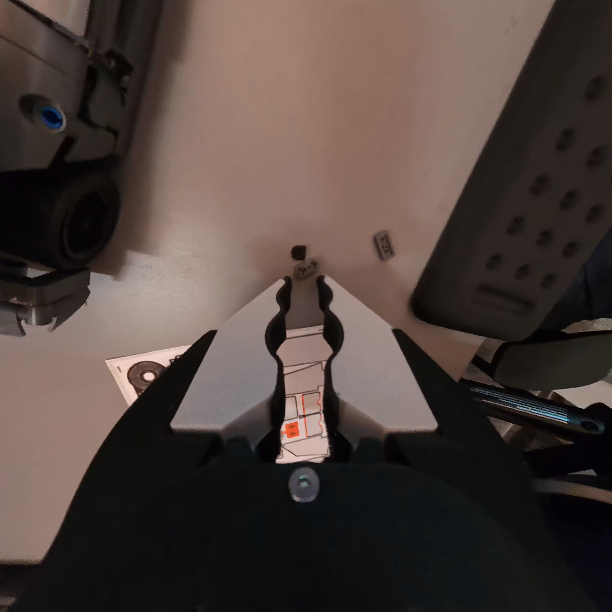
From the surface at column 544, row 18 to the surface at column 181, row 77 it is 0.174 m.
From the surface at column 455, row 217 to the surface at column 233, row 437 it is 0.164 m.
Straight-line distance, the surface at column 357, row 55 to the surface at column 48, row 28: 0.111 m.
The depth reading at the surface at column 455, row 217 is 0.154 m.
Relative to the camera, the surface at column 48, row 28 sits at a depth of 0.065 m.
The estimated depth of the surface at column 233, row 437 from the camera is 0.063 m.
